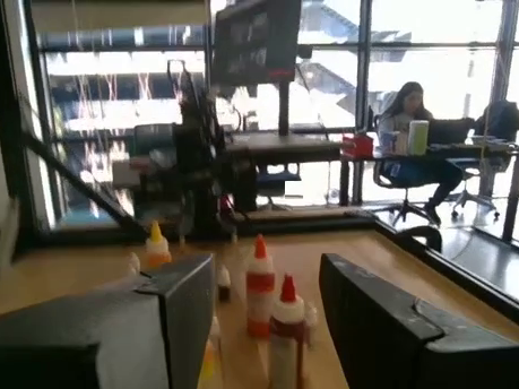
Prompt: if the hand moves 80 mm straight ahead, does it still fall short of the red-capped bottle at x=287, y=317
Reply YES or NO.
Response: YES

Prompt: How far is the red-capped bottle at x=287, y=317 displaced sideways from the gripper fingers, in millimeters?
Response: right 33 mm

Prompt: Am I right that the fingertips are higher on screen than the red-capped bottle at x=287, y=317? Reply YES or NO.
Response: YES

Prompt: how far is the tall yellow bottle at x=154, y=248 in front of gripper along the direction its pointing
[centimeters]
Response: 33.5 cm

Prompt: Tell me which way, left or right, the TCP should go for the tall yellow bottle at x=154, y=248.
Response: left

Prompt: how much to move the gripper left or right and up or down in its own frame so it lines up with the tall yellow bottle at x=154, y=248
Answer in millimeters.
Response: left 121 mm, then down 167 mm

